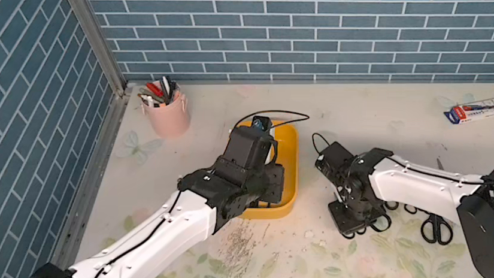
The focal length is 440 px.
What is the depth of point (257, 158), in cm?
67.0
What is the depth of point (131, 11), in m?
1.091
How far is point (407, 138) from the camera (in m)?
1.116
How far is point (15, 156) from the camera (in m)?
0.836
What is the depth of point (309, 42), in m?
1.162
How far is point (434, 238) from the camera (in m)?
0.938
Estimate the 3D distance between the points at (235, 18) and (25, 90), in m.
0.485
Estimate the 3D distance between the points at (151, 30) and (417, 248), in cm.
83.5
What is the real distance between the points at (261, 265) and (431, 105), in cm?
62.9
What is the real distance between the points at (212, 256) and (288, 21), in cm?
58.5
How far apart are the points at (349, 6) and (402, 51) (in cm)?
21.2
